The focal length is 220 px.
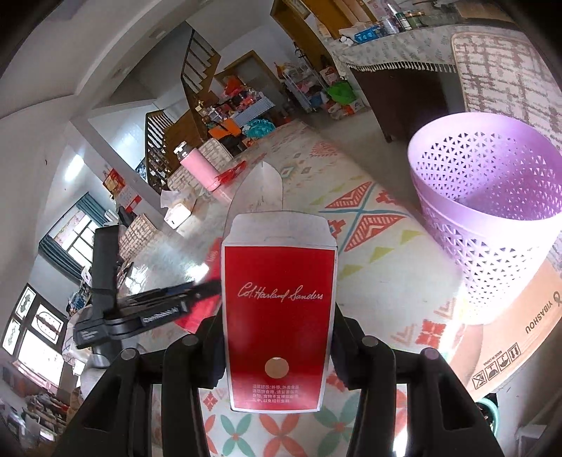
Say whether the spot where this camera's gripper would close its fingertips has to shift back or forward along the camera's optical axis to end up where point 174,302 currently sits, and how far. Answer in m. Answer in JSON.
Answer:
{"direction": "forward", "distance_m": 0.043}

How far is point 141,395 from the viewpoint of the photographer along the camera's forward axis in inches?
2.04

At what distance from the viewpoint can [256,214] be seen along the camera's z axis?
0.100 meters

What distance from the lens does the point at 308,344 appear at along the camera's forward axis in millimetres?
86

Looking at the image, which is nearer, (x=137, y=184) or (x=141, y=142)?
(x=137, y=184)

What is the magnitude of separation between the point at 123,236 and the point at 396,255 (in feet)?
4.408

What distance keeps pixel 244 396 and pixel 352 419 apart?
0.255 ft

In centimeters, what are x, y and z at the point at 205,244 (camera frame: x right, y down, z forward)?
(-14.2, 0.4, 41.6)

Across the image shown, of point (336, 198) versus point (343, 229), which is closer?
point (343, 229)

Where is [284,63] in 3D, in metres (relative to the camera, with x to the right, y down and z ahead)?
(0.167, -3.777, 3.374)

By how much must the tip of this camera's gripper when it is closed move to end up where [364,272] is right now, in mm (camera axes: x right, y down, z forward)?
(72, -12, 39)

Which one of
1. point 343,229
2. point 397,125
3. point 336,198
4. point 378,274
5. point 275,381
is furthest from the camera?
point 397,125

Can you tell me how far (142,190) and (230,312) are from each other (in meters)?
3.440

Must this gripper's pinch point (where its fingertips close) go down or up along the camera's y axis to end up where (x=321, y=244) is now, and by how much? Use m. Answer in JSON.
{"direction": "up", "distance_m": 0.036}

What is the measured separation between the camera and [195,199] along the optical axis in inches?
28.49

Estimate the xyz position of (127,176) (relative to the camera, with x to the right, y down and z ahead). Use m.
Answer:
(-2.205, -0.974, 2.533)

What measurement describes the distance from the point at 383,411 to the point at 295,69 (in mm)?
4359

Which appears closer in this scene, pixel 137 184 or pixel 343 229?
pixel 343 229

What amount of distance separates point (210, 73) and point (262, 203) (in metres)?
5.476

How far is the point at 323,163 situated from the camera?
33.3cm

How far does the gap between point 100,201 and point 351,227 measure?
7037 mm

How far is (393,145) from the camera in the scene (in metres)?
1.507

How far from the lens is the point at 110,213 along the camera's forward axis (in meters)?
4.947

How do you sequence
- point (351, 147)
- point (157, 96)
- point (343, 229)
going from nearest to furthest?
point (343, 229)
point (351, 147)
point (157, 96)

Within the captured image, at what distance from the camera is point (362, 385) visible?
2.49 inches

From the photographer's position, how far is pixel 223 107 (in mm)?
2821

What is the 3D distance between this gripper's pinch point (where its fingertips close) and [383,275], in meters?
0.088
